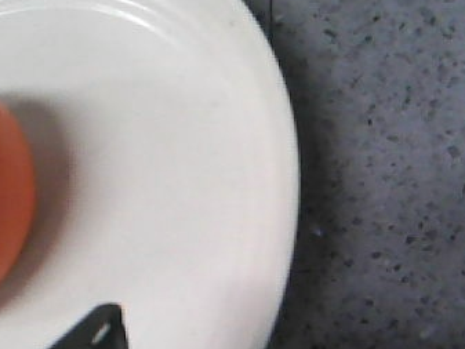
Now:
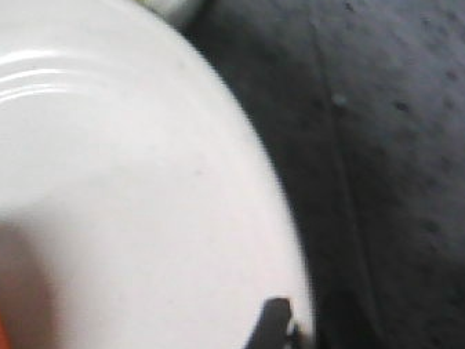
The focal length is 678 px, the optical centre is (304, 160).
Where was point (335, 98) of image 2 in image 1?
[276, 14]
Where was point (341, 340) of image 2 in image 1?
on the gripper
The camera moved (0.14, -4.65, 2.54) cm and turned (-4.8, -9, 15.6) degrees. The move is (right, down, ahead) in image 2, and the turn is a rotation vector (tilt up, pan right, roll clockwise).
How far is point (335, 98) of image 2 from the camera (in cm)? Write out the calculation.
Same point in image 1: (276, 14)
Lens distortion: small
Corrected for the turn = (276, 14) rotated by (4.8, 9, -15.6) degrees = (335, -48)
Disparity in y = -48 - 98 = -146 px
Pixels from centre = -48 - 160 = -208 px
Depth = (focal length * move down - pixels from centre * move ahead) / disparity = (678 * (-4.65) - (-208) * 2.54) / (-146) = (-3152.7 - (-528.32)) / (-146) = -2624.38 / (-146) = 18.0 cm
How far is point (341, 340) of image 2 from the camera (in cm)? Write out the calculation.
Same point in image 1: it moves with the camera, so can't triangulate
Depth by eye ≈ 9.5 cm
